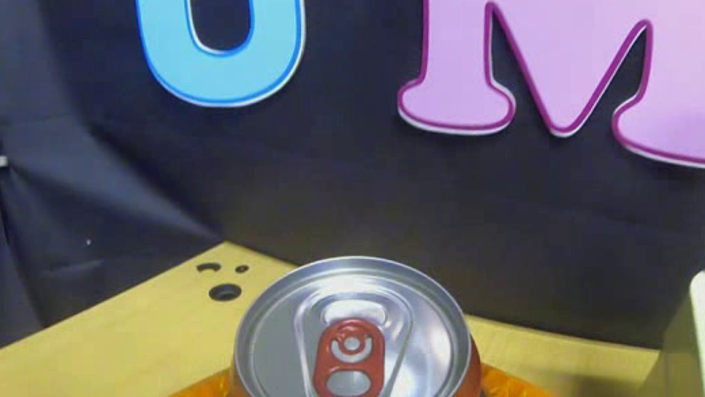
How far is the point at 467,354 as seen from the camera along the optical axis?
9.1 centimetres

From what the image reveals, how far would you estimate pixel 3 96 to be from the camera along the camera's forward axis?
519 mm

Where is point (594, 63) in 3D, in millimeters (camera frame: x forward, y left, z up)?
(310, -204, 127)

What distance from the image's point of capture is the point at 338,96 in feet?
1.486

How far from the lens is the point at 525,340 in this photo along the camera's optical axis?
532 mm

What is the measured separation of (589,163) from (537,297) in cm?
22.5

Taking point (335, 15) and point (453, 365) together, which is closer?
point (453, 365)

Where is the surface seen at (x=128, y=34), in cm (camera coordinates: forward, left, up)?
(50.9, 31.3, 25.6)

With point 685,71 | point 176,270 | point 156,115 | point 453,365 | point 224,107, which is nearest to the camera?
point 453,365

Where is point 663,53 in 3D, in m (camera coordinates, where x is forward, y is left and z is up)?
(0.273, -0.257, 0.132)

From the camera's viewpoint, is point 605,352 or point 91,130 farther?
point 91,130

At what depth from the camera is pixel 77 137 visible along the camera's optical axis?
2.082ft

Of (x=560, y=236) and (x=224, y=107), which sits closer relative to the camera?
(x=560, y=236)

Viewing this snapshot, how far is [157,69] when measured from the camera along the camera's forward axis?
0.523 metres

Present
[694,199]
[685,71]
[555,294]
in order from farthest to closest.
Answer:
[555,294], [694,199], [685,71]

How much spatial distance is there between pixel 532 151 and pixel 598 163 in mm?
66

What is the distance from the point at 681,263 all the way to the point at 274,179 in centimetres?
52.2

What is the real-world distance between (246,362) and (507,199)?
388 millimetres

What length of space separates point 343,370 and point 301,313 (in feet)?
0.064

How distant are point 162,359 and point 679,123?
26.28 inches

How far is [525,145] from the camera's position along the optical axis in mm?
386

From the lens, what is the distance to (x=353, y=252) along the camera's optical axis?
0.632 metres

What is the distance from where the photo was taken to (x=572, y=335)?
51.6 cm
